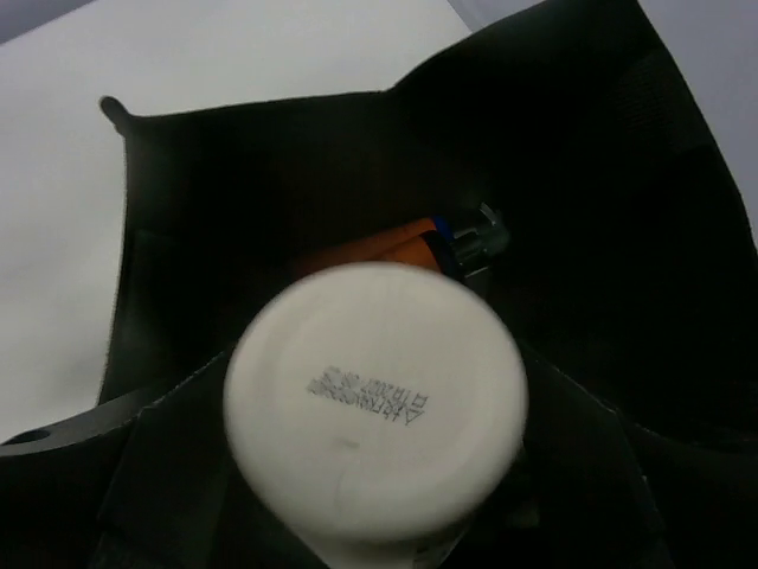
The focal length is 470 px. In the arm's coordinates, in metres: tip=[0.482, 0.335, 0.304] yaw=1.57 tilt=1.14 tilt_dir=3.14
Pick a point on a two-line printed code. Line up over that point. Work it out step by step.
Two-line printed code: pixel (373, 400)
Going straight down, the gripper lands at: (382, 395)
Gap right in the picture ≈ 0.000 m
Gap up in the picture ≈ -0.017 m
Picture right, in the arm's axes = (cos(yaw), sin(yaw)) = (cos(1.57), sin(1.57)) = (0.001, 1.000)
Picture up, in the arm's axes = (-sin(yaw), cos(yaw)) = (-1.000, 0.001)
Move = gap right * picture right + gap up * picture up = 0.000 * (0.001, 1.000) + (-0.017) * (-1.000, 0.001) = (0.017, 0.000) m
Goal = tip + move = (0.482, 0.335) + (0.017, 0.000) = (0.499, 0.335) m
Length of the move = sqrt(0.017^2 + 0.000^2) = 0.017 m
Lined up before the move (within 0.02 m)? 0.017 < 0.02, so yes
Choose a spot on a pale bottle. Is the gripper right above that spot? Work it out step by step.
Pale bottle: pixel (391, 464)
Going straight down, the gripper lands at: (382, 395)
Gap right in the picture ≈ 0.003 m
Gap up in the picture ≈ -0.030 m
Picture right, in the arm's axes = (cos(yaw), sin(yaw)) = (cos(1.57), sin(1.57)) = (0.001, 1.000)
Picture up, in the arm's axes = (-sin(yaw), cos(yaw)) = (-1.000, 0.001)
Move = gap right * picture right + gap up * picture up = 0.003 * (0.001, 1.000) + (-0.030) * (-1.000, 0.001) = (0.030, 0.003) m
Goal = tip + move = (0.482, 0.335) + (0.030, 0.003) = (0.512, 0.338) m
Length of the move = sqrt(0.030^2 + 0.003^2) = 0.030 m
Lined up (within 0.02 m)? 0.030 >= 0.02, so no
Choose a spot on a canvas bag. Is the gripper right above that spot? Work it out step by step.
Canvas bag: pixel (592, 178)
Going straight down, the gripper lands at: (382, 395)
Gap right in the picture ≈ 0.093 m
Gap up in the picture ≈ 0.079 m
Picture right, in the arm's axes = (cos(yaw), sin(yaw)) = (cos(1.57), sin(1.57)) = (0.001, 1.000)
Picture up, in the arm's axes = (-sin(yaw), cos(yaw)) = (-1.000, 0.001)
Move = gap right * picture right + gap up * picture up = 0.093 * (0.001, 1.000) + 0.079 * (-1.000, 0.001) = (-0.079, 0.093) m
Goal = tip + move = (0.482, 0.335) + (-0.079, 0.093) = (0.403, 0.428) m
Length of the move = sqrt((-0.079)^2 + 0.093^2) = 0.122 m
Lined up (within 0.02 m)? 0.122 >= 0.02, so no
